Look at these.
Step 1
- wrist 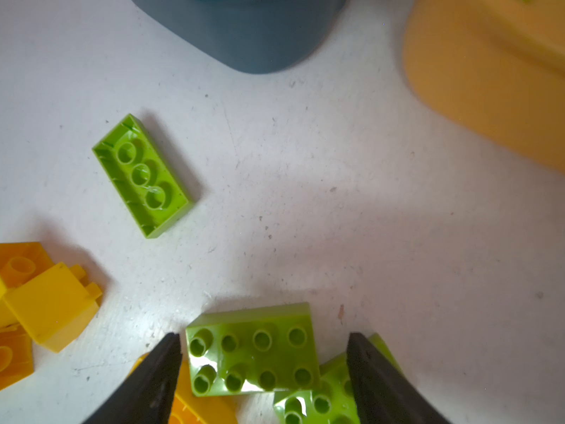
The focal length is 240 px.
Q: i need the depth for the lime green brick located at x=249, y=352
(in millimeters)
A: 113 millimetres
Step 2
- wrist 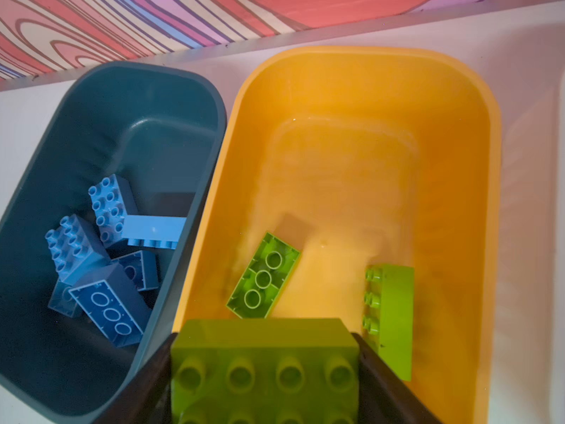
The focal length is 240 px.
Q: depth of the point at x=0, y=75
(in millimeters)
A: 323 millimetres
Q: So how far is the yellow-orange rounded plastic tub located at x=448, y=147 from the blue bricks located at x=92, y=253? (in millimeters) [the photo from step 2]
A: 285 millimetres
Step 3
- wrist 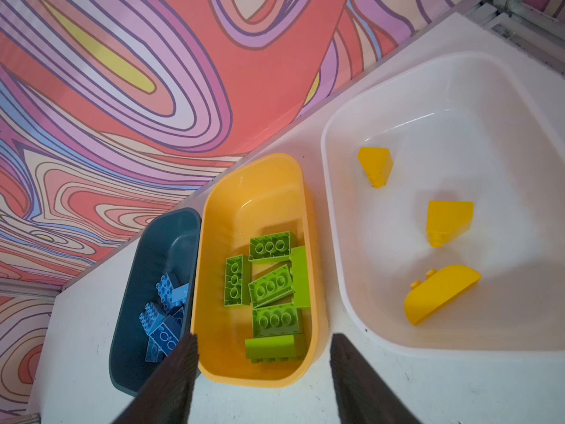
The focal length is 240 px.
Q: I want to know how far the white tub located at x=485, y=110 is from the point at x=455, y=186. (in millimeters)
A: 74 millimetres
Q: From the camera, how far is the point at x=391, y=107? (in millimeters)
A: 290 millimetres
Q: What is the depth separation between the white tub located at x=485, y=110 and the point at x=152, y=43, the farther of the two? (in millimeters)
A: 47 millimetres
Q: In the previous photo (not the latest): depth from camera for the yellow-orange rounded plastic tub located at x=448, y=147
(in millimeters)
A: 180 millimetres
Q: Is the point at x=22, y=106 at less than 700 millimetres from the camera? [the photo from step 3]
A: Yep
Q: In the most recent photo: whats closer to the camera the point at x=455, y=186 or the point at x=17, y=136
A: The point at x=455, y=186
